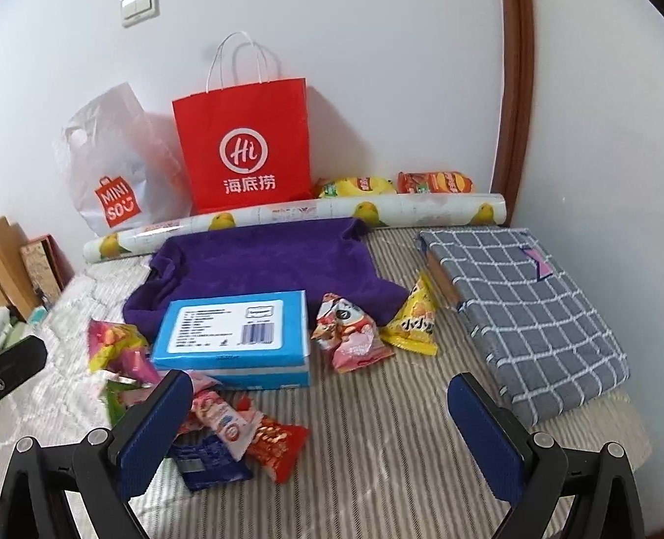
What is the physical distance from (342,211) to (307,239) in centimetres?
7.8

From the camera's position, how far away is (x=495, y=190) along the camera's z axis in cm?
68.6

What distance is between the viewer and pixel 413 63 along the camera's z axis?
515 millimetres

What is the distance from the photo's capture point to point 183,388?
0.095m

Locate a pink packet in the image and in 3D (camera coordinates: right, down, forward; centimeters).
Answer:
[349, 336], at (1.8, 6.6, 29.9)

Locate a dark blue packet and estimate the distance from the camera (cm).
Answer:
(207, 463), 19.8 cm

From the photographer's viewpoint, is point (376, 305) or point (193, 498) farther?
point (376, 305)

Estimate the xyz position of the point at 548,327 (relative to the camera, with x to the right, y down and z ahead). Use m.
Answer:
(0.281, 0.070, 0.314)

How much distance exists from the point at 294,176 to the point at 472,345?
1.319 ft

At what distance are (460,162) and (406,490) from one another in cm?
68.5

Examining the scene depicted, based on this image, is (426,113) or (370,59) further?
(426,113)

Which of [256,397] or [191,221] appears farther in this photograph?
[191,221]

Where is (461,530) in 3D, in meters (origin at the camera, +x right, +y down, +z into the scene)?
(0.111, 0.213, 0.163)

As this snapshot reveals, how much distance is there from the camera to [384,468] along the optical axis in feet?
0.722

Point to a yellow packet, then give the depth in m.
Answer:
(413, 323), 0.317 m

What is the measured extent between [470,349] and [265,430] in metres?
0.244

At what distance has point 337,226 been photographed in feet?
1.665

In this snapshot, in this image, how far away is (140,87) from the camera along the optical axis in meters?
0.463

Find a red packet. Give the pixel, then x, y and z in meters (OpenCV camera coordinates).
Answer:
(275,444), at (-0.047, 0.148, 0.225)

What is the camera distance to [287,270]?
1.474ft

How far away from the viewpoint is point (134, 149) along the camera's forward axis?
42.6cm

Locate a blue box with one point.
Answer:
(234,333)
